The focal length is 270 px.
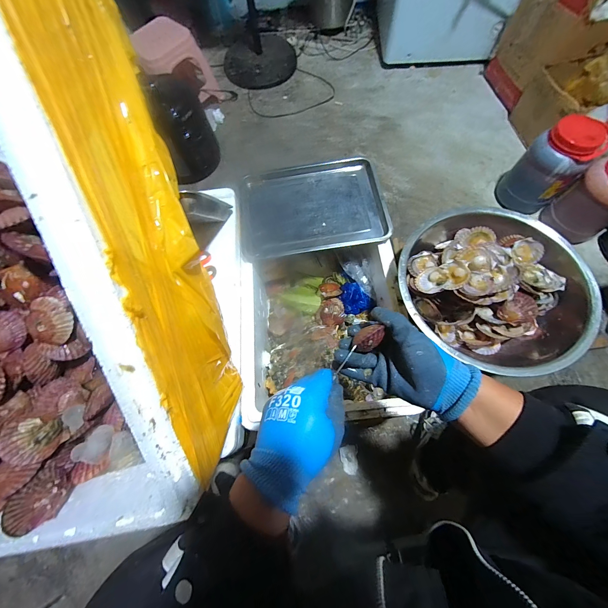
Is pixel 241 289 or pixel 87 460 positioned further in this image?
pixel 241 289

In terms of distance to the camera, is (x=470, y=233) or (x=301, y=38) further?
(x=301, y=38)

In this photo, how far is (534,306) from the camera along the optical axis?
1.854 ft

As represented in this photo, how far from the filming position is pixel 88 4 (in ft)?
1.049

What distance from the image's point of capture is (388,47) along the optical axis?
1.350 meters

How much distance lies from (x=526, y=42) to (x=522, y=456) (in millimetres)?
1613

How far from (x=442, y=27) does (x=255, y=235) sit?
1432mm

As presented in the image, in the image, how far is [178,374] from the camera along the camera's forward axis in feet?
1.076

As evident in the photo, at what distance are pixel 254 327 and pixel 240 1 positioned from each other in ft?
6.340

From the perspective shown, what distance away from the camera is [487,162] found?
113.3 centimetres

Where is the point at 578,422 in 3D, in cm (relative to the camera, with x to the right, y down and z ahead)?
(27.3, 11.8, 27.2)

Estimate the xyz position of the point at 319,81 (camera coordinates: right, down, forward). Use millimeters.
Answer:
(80, -1150, 1409)

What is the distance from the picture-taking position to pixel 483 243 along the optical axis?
0.586m

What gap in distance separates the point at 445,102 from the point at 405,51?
33.5 cm

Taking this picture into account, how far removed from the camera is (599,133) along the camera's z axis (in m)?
0.790

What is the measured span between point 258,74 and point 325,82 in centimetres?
34.6

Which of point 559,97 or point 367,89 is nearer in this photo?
point 559,97

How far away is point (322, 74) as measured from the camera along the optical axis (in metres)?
1.464

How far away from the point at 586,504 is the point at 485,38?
1.845 m

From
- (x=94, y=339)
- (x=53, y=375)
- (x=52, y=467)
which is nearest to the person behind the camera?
(x=94, y=339)

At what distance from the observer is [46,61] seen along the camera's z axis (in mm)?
235

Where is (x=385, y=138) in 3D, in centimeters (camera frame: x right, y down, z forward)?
(36.4, -74.2, 122.5)

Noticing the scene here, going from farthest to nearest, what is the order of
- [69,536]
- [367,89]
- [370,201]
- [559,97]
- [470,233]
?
[367,89], [559,97], [370,201], [470,233], [69,536]
